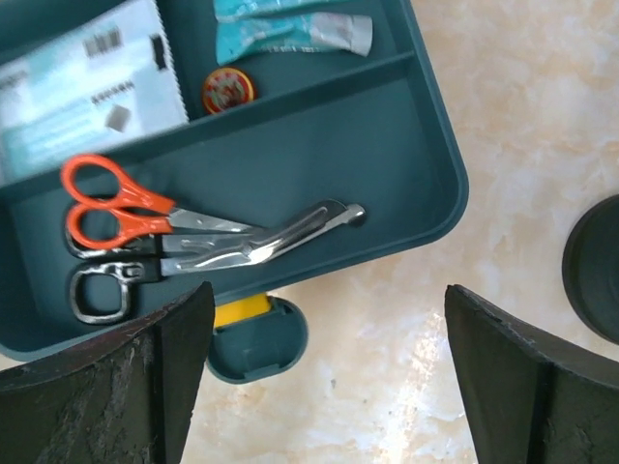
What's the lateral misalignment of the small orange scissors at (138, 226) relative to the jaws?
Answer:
Left by 8.8 cm
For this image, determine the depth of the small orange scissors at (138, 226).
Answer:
19.0 cm
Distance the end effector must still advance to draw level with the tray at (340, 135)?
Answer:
8.4 cm
